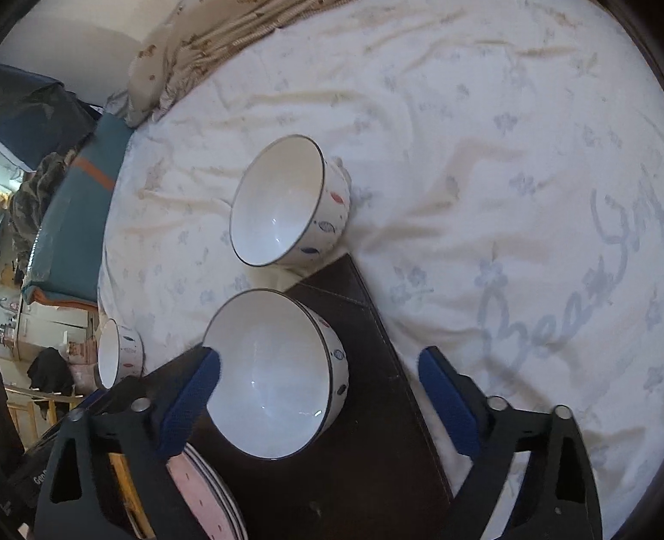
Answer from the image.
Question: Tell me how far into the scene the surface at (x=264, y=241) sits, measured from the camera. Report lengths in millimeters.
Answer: That's 246 millimeters.

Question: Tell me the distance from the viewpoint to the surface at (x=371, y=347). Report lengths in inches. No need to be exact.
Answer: I'd estimate 7 inches.

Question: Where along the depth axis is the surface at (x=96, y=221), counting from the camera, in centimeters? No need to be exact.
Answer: I'd say 51 centimeters.

